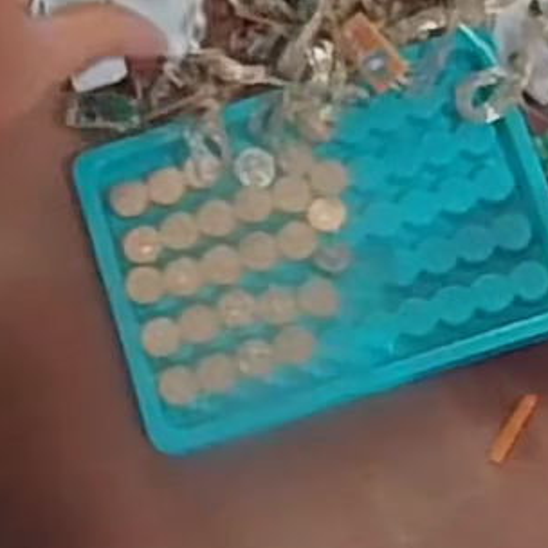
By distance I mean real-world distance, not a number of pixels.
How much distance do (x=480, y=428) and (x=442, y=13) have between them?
0.395 ft

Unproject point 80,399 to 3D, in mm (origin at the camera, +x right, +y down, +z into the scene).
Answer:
(-57, 37, 357)

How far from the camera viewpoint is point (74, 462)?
1.158ft

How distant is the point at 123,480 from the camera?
0.350 meters

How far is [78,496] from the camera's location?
0.350 meters

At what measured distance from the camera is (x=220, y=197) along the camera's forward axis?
36.4 cm

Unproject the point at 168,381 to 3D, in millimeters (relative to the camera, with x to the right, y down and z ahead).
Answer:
(-30, 31, 348)

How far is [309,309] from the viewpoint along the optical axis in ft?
1.156

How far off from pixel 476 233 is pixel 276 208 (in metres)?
0.059

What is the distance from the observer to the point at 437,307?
354 mm

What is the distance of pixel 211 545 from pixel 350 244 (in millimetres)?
96

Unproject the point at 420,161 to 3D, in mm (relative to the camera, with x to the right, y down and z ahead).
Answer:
(44, -33, 369)

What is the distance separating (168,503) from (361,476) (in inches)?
2.21

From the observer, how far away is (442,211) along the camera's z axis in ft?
1.195

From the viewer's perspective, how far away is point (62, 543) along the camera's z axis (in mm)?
347

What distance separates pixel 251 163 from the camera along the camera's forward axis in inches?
14.40

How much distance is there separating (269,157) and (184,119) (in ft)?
0.095
